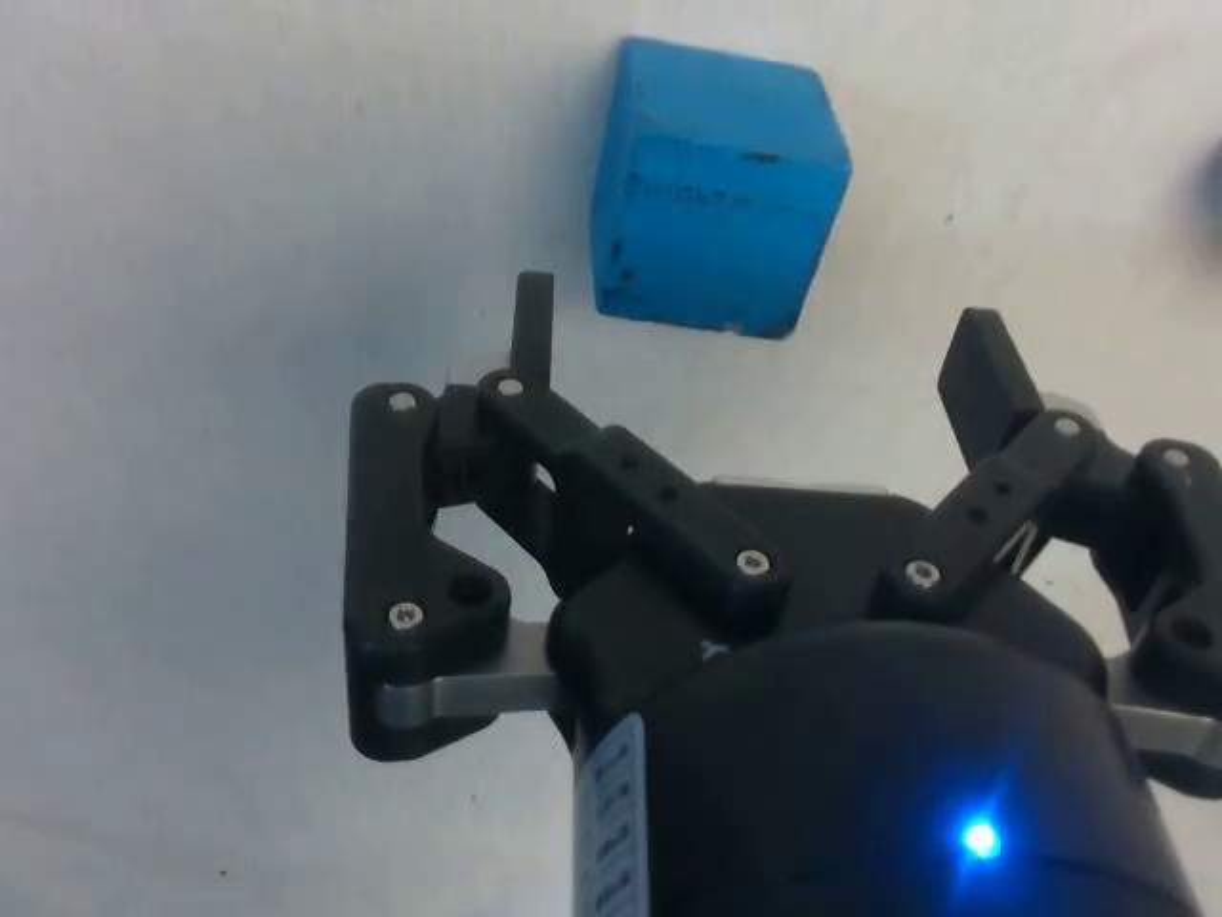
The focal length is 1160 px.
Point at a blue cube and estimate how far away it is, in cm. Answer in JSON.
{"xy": [722, 167], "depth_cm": 25.5}
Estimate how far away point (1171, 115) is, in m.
0.306
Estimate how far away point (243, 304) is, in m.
0.335
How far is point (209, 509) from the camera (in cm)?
38.9
